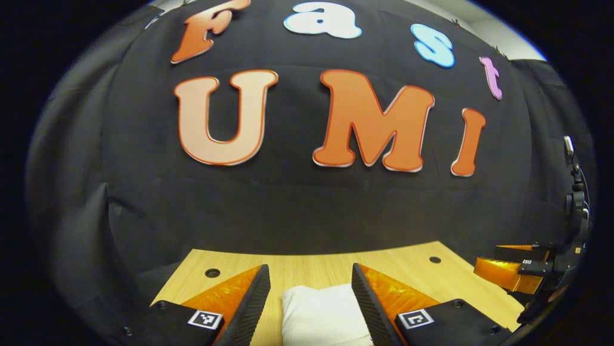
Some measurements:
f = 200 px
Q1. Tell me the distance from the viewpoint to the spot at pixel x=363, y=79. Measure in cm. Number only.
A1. 34.3

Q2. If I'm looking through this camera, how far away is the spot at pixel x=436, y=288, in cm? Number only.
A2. 30.3

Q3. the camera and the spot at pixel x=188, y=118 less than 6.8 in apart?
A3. No.

